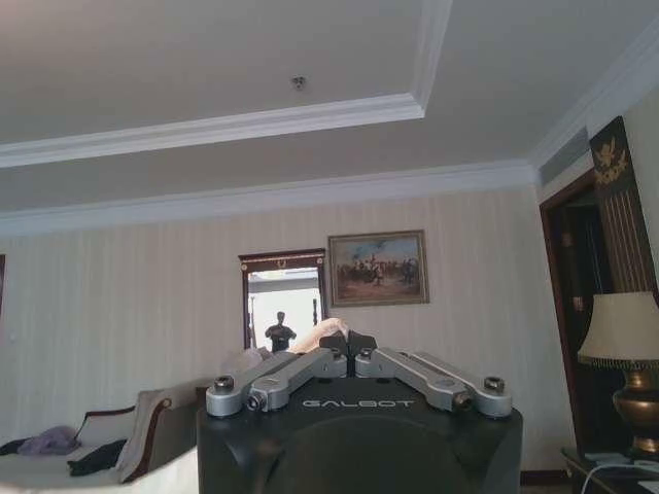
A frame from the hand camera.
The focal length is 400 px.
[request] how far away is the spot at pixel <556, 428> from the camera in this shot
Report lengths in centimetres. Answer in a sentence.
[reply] It's roughly 303 centimetres from the lens.
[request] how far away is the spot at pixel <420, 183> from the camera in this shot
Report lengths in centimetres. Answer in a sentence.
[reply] It's roughly 350 centimetres from the lens.
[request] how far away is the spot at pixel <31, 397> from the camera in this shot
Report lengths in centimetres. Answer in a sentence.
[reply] It's roughly 359 centimetres from the lens.
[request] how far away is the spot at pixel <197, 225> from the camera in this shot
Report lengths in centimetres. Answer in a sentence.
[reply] It's roughly 369 centimetres from the lens.
